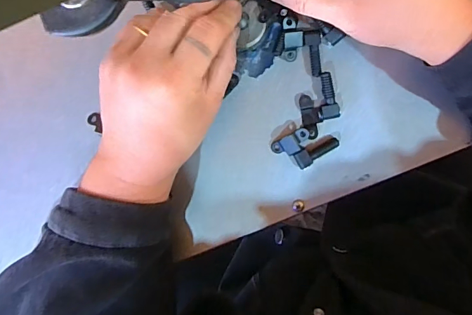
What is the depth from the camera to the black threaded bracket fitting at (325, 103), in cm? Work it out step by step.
Edge pixels: (316, 77), (316, 137)
Real span parallel to the image plane ≈ 4.7 cm
Span in the image = 137 - 77 = 60 px
Focal length ≈ 400 px
Distance = focal length × real span / span in the image = 400 × 4.7 / 60 = 31.3 cm
